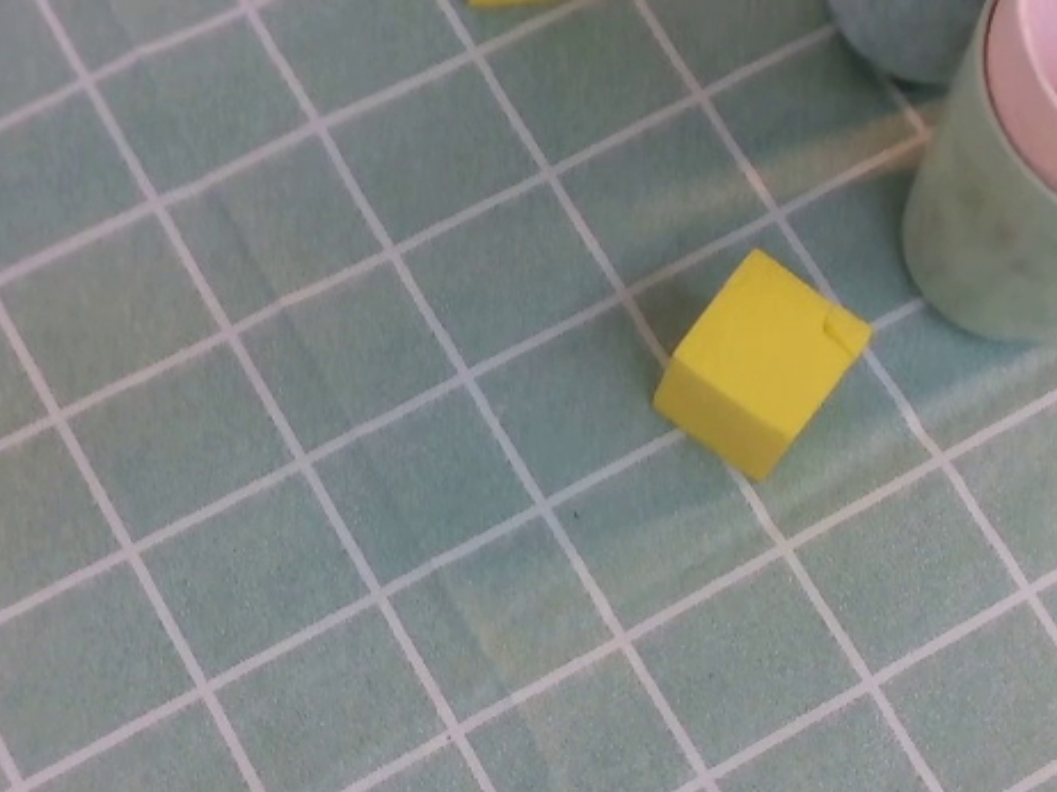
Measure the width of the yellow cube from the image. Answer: 3.5 cm
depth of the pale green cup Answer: 30.3 cm
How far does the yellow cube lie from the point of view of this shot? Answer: 32.6 cm
